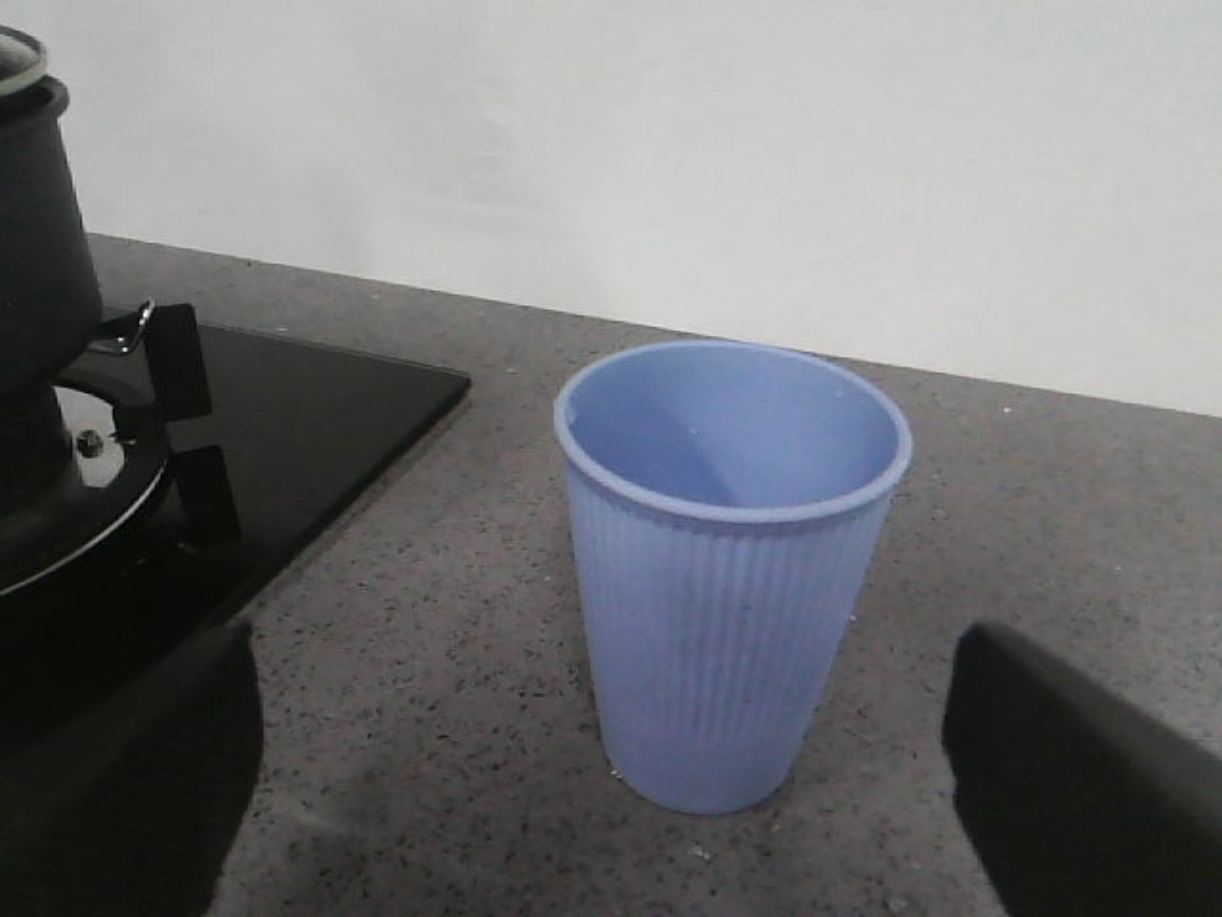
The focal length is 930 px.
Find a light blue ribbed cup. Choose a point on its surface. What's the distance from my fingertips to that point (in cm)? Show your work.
Where the fingertips would meet: pixel (623, 692), depth ≈ 11.7 cm
Light blue ribbed cup: pixel (732, 575), depth ≈ 19.2 cm
Ahead = object depth − fingertip depth = 19.2 − 11.7 = 7.5 cm
Right of the fingertips ≈ 2.3 cm
Down from the fingertips ≈ -0.4 cm
Distance = √(ahead² + right² + down²) = √(7.5² + 2.3² + (-0.4)²) = 7.9 cm
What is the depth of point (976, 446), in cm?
41.5
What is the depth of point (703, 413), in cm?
24.9
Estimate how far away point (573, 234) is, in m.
0.506
